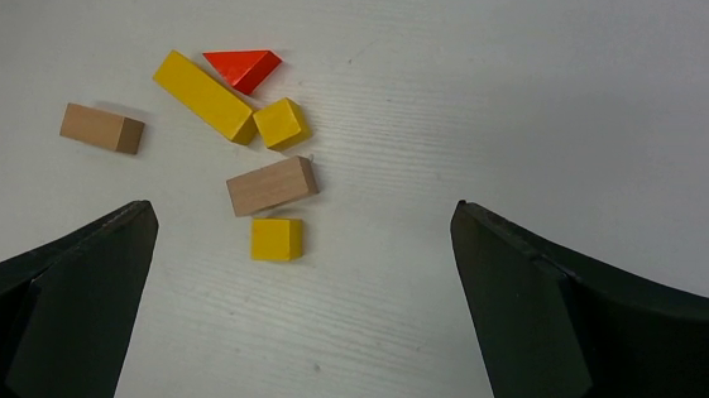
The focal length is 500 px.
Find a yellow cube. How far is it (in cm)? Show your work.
Position in the image: (274, 236)
Opposite edges: (252, 240), (301, 240)
Span in the image = 301 - 252 = 49 px
Actual span ~ 3.0 cm
Depth = focal length * actual span / span in the image = 500 * 3.0 / 49 = 30.6 cm
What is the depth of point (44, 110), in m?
0.386
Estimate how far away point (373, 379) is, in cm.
29.6
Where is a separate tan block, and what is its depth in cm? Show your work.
Position in the image: (286, 182)
Opposite edges: (231, 197), (312, 173)
Span in the image = sqrt((312 - 231)**2 + (197 - 173)**2) = 84 px
Actual span ~ 5.2 cm
Depth = focal length * actual span / span in the image = 500 * 5.2 / 84 = 31.0 cm
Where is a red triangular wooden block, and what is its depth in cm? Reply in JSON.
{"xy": [244, 68], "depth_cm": 31.6}
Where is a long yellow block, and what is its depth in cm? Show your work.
Position in the image: (185, 81)
Opposite edges: (162, 63), (254, 134)
Span in the image = sqrt((254 - 162)**2 + (134 - 63)**2) = 116 px
Actual span ~ 7.9 cm
Depth = focal length * actual span / span in the image = 500 * 7.9 / 116 = 34.1 cm
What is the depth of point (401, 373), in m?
0.292
